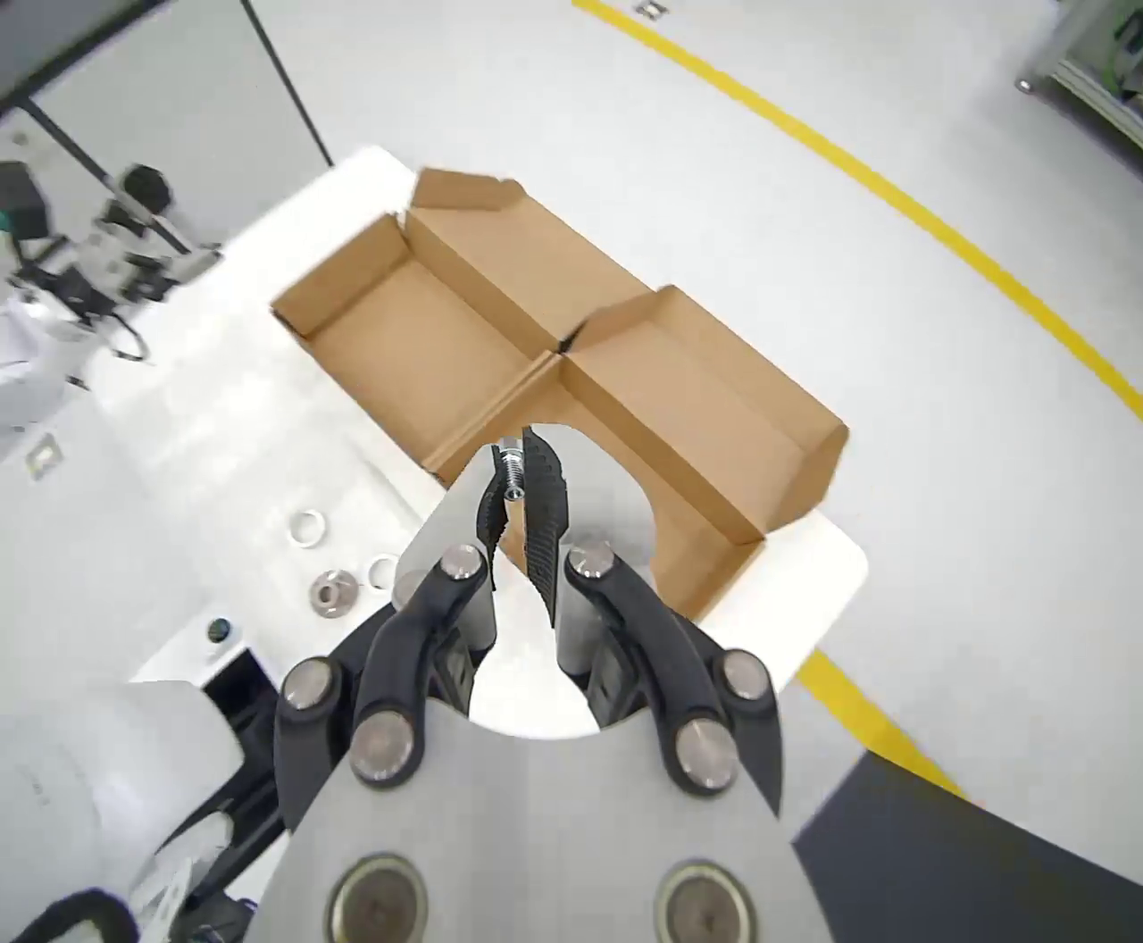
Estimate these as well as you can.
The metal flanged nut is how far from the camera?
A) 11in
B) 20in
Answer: B
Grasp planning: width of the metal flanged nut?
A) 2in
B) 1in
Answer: A
